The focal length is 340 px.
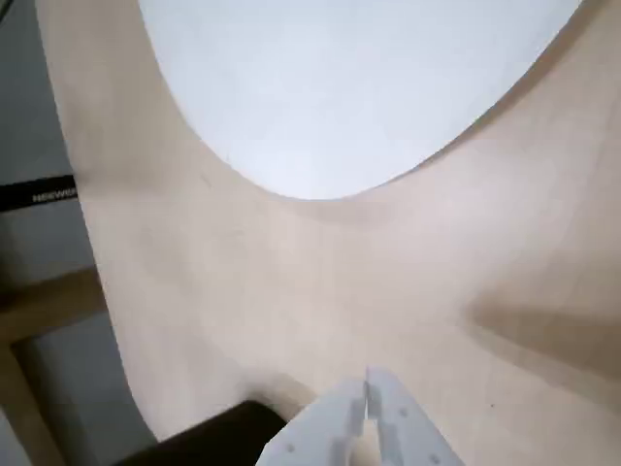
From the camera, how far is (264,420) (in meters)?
0.20

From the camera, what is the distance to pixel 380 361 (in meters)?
0.14
